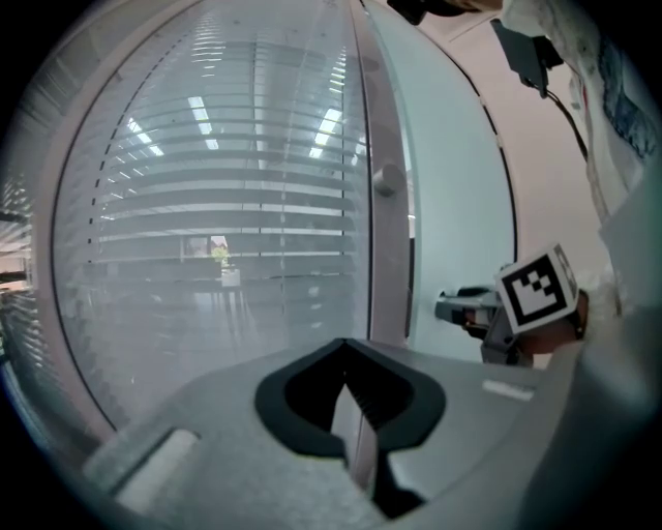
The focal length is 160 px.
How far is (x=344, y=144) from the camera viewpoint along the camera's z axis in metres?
0.144

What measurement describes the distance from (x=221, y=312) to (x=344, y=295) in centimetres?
11.4

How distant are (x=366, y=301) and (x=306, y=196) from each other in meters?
0.121

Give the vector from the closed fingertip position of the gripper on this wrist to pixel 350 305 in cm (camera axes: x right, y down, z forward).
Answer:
(0.8, -1.1, 4.5)

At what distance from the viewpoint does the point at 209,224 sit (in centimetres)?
10.6

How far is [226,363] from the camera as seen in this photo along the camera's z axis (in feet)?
0.388

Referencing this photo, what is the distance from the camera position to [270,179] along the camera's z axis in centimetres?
12.2

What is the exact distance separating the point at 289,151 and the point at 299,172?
0.079 feet

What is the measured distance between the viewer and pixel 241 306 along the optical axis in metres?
0.119

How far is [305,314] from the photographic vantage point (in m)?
0.140

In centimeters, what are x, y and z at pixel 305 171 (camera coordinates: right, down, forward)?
(-2.7, -8.7, 13.3)

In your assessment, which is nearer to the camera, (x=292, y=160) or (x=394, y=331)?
(x=292, y=160)

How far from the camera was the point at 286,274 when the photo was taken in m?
0.132

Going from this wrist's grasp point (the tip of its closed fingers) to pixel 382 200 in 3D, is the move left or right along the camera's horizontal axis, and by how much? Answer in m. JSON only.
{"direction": "right", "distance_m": 0.043}

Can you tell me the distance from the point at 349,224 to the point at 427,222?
0.475 feet

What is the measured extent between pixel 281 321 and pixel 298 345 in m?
0.031

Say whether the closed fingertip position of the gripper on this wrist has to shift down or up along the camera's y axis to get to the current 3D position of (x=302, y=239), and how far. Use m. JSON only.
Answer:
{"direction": "up", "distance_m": 0.075}

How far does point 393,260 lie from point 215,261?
169mm

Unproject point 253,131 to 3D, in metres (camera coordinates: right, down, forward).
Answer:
(-0.076, -0.125, 0.112)

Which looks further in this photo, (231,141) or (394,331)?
(394,331)

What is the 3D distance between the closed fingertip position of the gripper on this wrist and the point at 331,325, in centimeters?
4.3

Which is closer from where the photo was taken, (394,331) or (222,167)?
(222,167)

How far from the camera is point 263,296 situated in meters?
0.126

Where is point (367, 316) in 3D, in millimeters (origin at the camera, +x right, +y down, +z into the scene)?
(36, 57, 162)

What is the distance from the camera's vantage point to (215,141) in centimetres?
9.9
